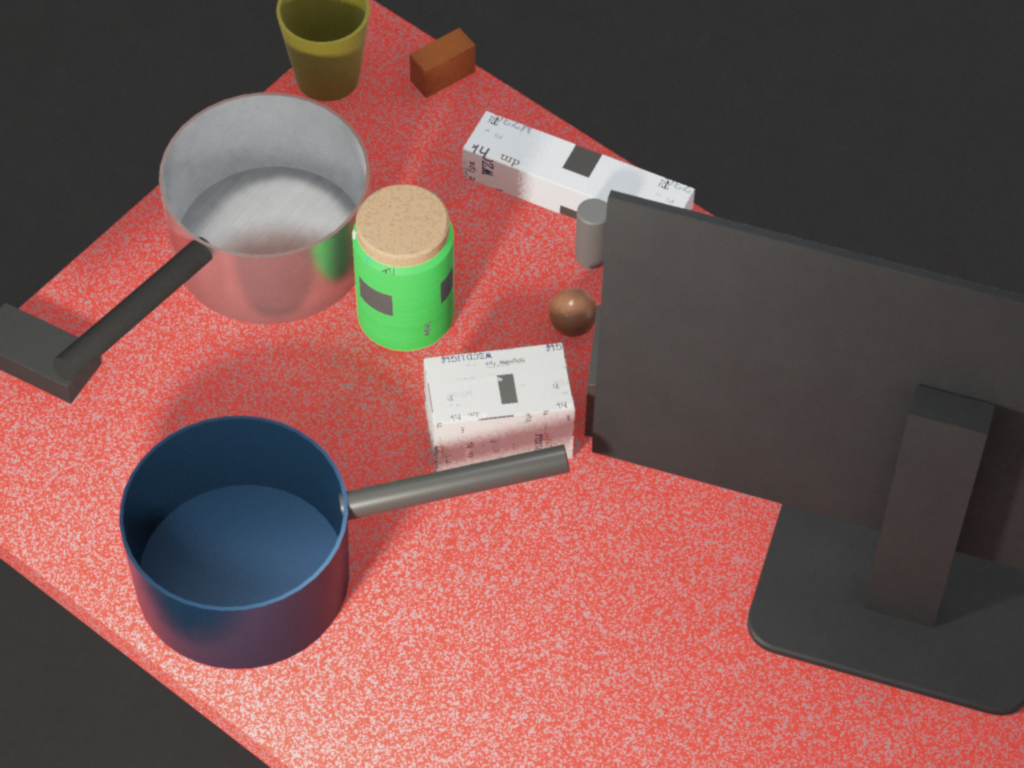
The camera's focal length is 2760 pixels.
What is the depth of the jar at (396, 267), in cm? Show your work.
Physical span ≈ 7.8 cm
Endpoints: (354, 267), (453, 267)
Span in pixels = 453 − 354 = 99 px
Distance = focal length × physical span ÷ span in pixels = 2760 × 7.8 ÷ 99 = 217.5 cm
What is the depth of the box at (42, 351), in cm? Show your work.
Physical span ≈ 5.1 cm
Endpoints: (28, 383), (55, 326)
Span in pixels = √((55 − 28)² + (383 − 326)²) = 63 px
Distance = focal length × physical span ÷ span in pixels = 2760 × 5.1 ÷ 63 = 223.4 cm
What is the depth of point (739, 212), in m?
3.317
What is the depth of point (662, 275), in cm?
189.1
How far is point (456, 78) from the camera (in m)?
2.407
